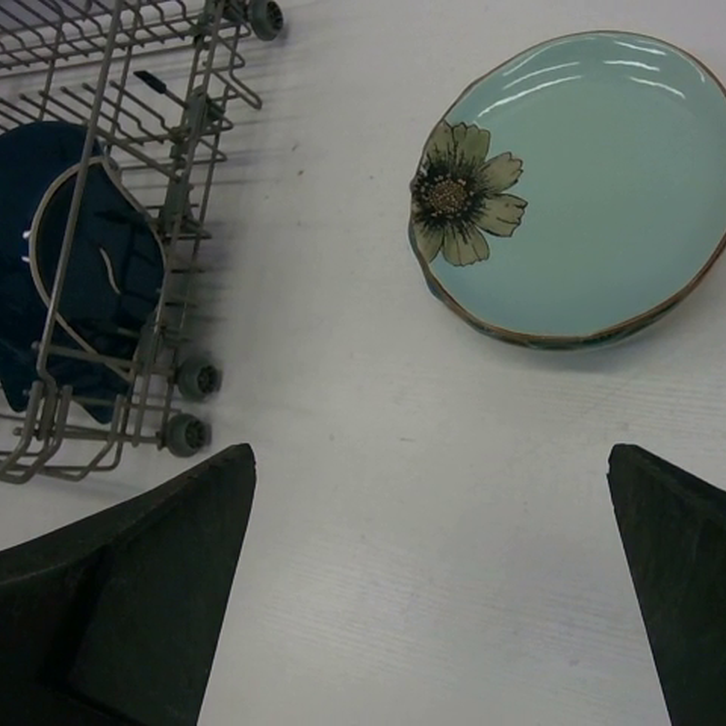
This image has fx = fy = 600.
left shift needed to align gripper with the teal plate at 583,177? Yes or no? no
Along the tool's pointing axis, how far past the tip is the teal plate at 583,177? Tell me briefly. Looks like 246 millimeters.
